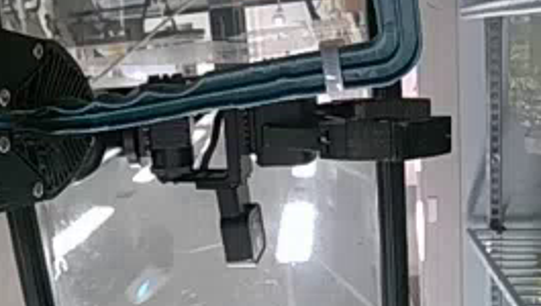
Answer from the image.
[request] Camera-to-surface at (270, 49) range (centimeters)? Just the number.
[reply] 64.0
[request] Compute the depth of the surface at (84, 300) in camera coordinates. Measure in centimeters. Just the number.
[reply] 74.4
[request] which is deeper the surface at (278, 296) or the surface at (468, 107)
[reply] surface at (278, 296)
